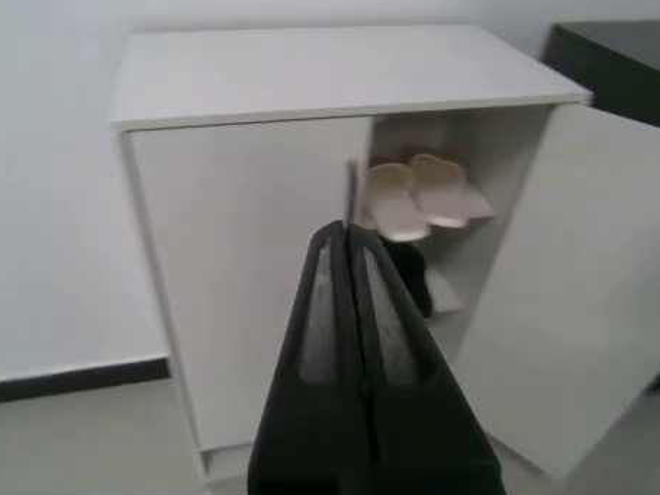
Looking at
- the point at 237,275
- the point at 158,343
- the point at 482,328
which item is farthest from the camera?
the point at 158,343

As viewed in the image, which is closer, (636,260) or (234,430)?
(636,260)

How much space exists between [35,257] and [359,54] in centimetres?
64.5

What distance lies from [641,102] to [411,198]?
0.319 meters

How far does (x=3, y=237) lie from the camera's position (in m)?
0.778

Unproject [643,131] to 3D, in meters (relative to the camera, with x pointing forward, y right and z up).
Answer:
(0.528, 0.331, 0.123)

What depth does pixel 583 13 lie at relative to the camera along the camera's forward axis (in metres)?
0.794

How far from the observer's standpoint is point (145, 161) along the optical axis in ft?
1.467

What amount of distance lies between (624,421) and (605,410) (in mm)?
506

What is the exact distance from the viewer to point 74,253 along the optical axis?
2.722ft

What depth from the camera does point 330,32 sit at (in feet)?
2.192

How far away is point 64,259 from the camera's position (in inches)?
32.81

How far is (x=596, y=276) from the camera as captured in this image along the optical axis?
639mm

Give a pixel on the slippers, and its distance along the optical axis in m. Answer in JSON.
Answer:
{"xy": [431, 195], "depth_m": 0.725}

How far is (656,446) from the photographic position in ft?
3.676

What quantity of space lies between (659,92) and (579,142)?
15.9 cm

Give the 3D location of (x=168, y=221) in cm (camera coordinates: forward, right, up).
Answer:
(49.7, -16.9, 2.7)

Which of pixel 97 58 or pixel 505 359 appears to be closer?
pixel 97 58
